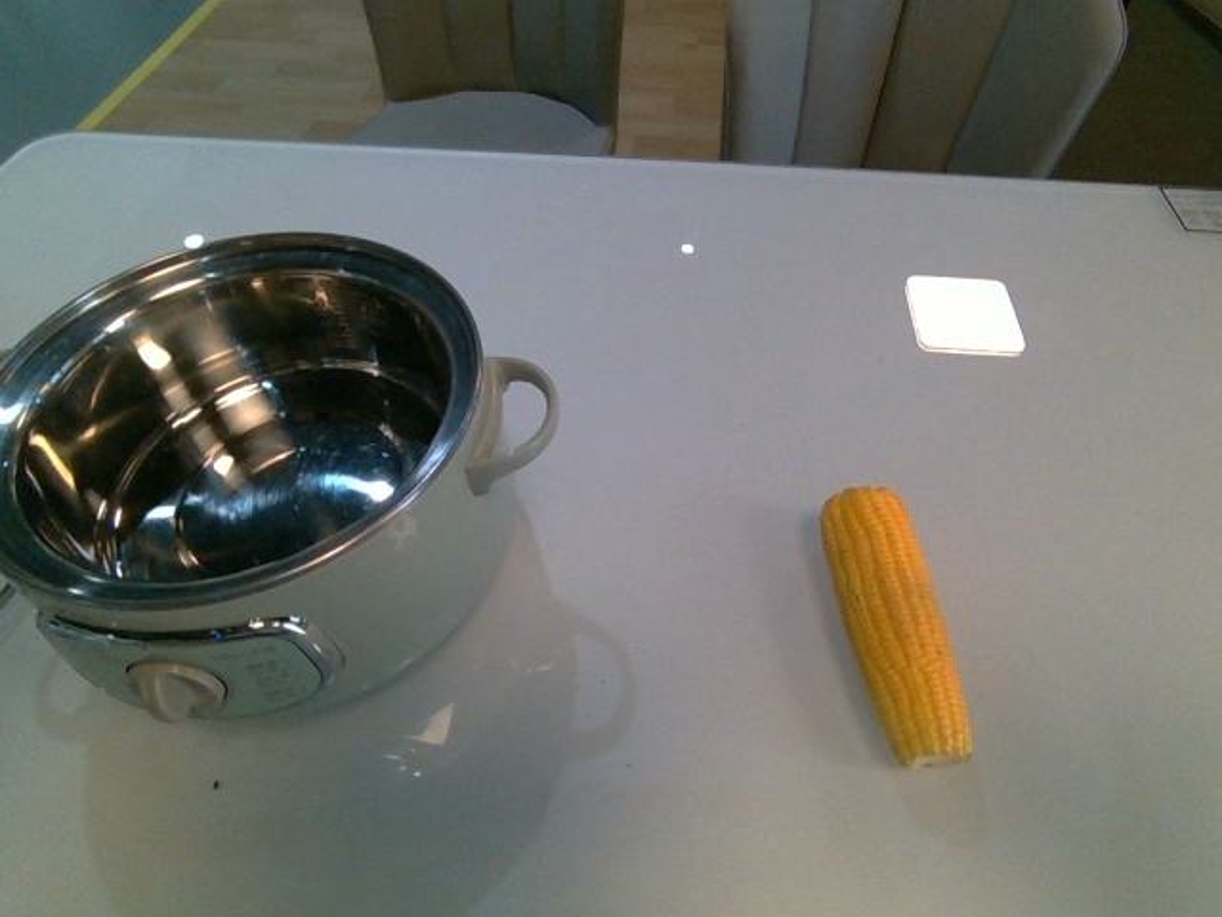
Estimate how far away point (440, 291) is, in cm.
41.4
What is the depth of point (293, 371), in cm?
43.7
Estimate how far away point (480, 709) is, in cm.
48.9
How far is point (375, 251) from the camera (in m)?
0.436
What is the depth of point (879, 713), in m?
0.383
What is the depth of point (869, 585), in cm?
40.6
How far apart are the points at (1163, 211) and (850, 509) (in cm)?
59.4
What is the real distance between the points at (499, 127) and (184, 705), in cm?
124.8
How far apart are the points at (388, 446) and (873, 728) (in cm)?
32.3
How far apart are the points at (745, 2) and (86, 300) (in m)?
0.869
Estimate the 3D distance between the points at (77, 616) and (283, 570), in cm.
10.7
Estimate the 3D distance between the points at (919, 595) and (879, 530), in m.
0.041
